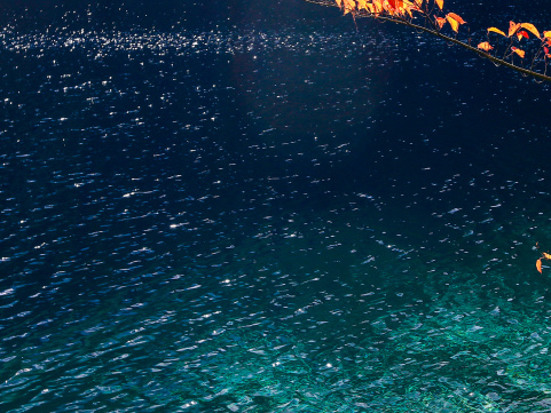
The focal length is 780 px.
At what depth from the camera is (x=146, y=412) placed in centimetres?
1686

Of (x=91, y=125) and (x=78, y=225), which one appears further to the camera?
(x=91, y=125)

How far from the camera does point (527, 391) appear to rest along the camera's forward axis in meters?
16.4

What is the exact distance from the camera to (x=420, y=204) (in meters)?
28.9

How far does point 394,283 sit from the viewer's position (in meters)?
22.5

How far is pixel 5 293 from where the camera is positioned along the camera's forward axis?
23.1 m

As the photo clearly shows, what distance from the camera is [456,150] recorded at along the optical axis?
35505mm

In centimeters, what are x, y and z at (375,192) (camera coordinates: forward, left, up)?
(3050, -396, 55)

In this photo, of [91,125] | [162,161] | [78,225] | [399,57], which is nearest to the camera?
[78,225]

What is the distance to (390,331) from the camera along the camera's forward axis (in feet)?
65.1

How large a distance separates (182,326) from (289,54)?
44.1m

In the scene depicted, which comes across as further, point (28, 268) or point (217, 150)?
point (217, 150)

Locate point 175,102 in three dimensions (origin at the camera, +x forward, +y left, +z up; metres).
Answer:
(47.96, 6.05, 6.39)

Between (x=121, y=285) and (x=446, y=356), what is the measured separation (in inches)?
396

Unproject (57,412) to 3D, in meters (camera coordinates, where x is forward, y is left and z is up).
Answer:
(16.99, 4.62, -4.40)

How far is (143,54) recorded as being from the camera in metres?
63.8

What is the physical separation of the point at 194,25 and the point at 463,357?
64.1 metres

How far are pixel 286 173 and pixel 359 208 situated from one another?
560cm

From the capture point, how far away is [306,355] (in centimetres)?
1890

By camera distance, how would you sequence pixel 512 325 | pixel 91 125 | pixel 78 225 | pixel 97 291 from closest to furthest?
pixel 512 325
pixel 97 291
pixel 78 225
pixel 91 125

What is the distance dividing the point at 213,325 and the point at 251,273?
340 centimetres

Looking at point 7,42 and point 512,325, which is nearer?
point 512,325

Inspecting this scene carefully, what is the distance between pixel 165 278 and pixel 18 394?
6749 mm
